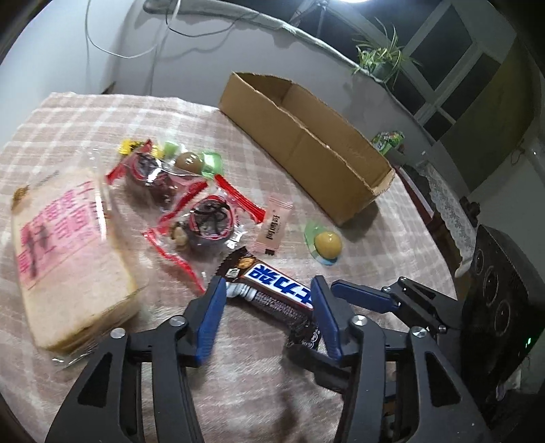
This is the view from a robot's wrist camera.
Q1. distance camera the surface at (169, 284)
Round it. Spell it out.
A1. twelve centimetres

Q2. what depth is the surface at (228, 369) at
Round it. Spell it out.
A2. eleven centimetres

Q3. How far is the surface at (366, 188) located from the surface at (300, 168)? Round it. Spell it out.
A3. eight centimetres

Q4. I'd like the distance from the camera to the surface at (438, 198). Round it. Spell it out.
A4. ninety-six centimetres

